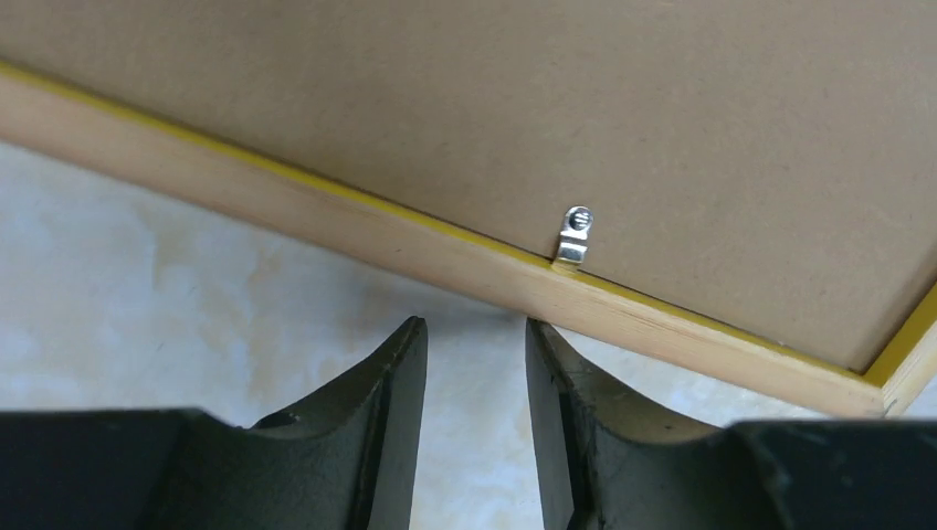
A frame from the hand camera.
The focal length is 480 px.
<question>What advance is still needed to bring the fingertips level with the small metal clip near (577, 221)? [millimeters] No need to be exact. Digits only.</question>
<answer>19</answer>
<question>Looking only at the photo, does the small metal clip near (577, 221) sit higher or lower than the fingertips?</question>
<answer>higher</answer>
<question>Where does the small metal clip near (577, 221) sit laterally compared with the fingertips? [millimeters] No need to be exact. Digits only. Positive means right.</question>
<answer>30</answer>
